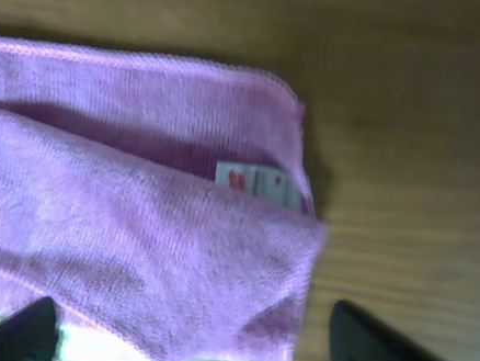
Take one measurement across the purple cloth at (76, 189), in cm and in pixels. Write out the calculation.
Real span ≈ 11.7 cm
Edges: (62, 316), (93, 50)
Span in pixels = √((93 - 62)² + (316 - 50)²) = 268 px
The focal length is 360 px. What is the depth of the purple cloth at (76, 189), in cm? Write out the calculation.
Distance from the camera = focal length × real span / span in pixels = 360 × 11.7 / 268 = 15.7 cm
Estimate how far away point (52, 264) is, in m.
0.160
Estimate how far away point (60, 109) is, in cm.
15.4
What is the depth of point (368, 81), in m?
0.141
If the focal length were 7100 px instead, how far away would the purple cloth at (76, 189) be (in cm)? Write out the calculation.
Distance from the camera = focal length × real span / span in pixels = 7100 × 11.7 / 268 = 310.0 cm
